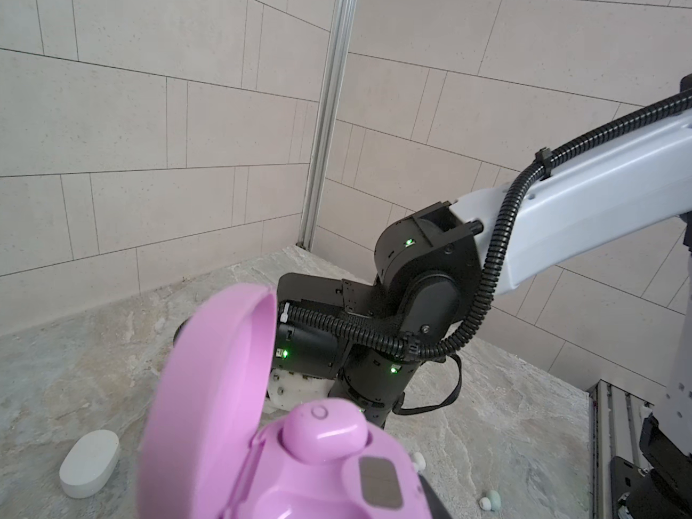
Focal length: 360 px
Which thirds line would the lid at pixel (208, 397) have to cross the centre of the frame to reach: left or right?
a: left b: right
=> b
If a hook dragged the lid at pixel (208, 397) horizontally until it lined up with the picture's centre, would it move left or right?
a: left b: right
=> b
